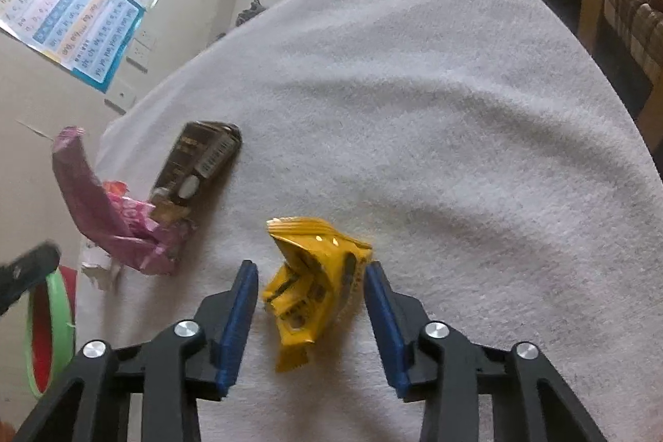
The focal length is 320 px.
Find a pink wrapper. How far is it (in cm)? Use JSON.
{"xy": [116, 221], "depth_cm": 19.4}
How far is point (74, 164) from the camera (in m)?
0.16
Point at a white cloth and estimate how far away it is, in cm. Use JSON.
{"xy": [414, 103], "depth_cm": 16.3}
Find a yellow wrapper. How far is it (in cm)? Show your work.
Location: (317, 278)
Edges: (311, 345), (320, 219)
Apparent span = √((320 - 311)² + (345 - 219)²) = 126 px
Actual span ≈ 5.3 cm
Depth = focal length · actual span / apparent span = 320 · 5.3 / 126 = 13.5 cm
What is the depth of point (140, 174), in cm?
29.1
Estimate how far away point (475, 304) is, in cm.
11.6
